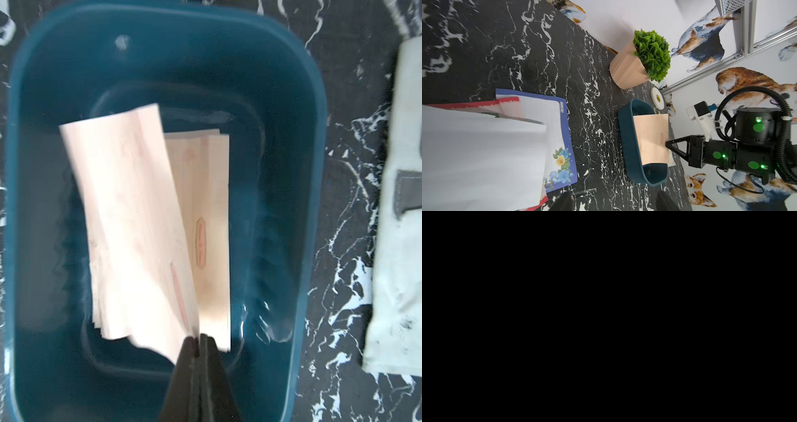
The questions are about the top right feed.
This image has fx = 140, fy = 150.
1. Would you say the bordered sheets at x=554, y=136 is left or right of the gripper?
Easy: left.
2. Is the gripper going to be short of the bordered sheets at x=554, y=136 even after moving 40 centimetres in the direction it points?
No.
